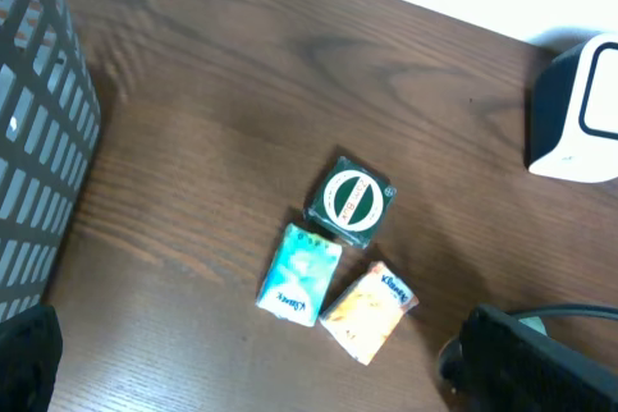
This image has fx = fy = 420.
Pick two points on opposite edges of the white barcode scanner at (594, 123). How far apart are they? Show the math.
Actual size ≈ 14.7 cm
Edges: (589, 182), (602, 34)
Size in pixels = √((602 - 589)² + (182 - 34)²) = 149 px
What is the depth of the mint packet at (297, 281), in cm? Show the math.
Actual size ≈ 7.6 cm
Edges: (283, 318), (316, 234)
Size in pixels = √((316 - 283)² + (318 - 234)²) = 90 px
Distance from the camera = focal length × actual size / size in pixels = 420 × 7.6 / 90 = 35.5 cm
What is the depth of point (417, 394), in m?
0.370
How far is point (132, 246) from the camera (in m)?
0.374
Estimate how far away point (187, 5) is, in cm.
43.6
